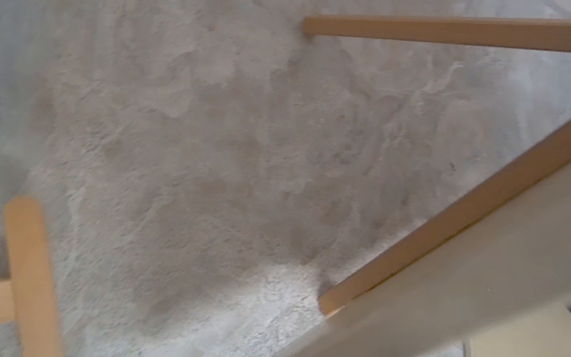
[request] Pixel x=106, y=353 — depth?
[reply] 9.1 inches.
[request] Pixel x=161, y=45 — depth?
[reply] 10.8 inches.
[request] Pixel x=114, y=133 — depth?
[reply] 9.7 inches.
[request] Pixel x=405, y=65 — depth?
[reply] 16.9 inches.
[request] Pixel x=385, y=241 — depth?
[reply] 14.9 inches.
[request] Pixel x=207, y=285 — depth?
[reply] 10.8 inches.
